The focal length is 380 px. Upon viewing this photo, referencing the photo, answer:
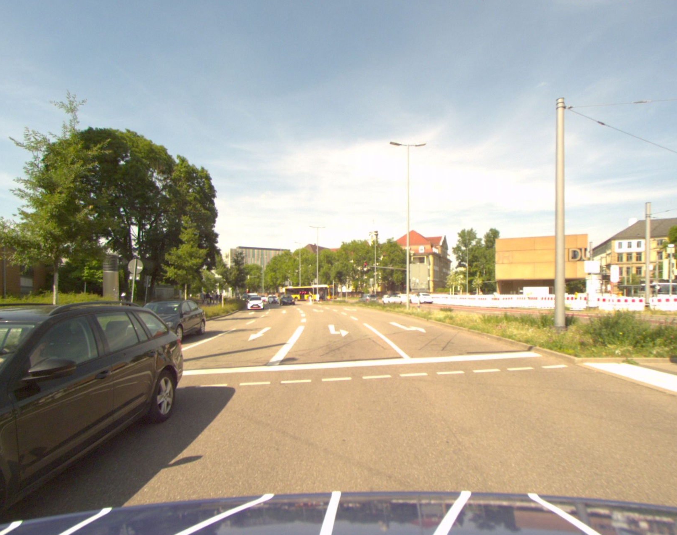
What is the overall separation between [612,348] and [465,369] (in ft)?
12.1

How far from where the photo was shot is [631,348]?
830cm

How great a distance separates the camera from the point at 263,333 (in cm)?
1601

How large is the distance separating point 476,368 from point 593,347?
3934 mm

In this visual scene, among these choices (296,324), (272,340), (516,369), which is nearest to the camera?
(516,369)

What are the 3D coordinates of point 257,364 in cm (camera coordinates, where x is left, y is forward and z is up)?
(191, 890, -232)

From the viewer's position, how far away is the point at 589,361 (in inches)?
300

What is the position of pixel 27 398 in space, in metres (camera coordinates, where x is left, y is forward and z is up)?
(2.07, 2.48, -0.87)

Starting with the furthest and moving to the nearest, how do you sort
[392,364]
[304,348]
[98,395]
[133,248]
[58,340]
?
1. [133,248]
2. [304,348]
3. [392,364]
4. [98,395]
5. [58,340]

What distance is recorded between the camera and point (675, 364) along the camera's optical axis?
762 centimetres

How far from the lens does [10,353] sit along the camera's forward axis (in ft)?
9.85

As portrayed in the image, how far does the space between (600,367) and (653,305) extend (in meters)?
26.0

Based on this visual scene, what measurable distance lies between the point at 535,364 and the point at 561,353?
79 centimetres

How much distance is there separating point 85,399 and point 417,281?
23.4 m

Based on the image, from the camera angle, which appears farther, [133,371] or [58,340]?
[133,371]

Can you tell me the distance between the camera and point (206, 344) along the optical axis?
13.0m

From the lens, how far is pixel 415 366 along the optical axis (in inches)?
318

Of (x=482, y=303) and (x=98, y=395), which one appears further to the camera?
(x=482, y=303)

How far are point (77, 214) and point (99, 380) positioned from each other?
1095cm

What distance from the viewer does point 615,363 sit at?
7.77m

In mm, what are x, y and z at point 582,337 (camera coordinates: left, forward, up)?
(-6500, 10085, -1884)

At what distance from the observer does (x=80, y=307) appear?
72.6ft

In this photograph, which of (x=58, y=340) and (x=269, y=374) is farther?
(x=269, y=374)
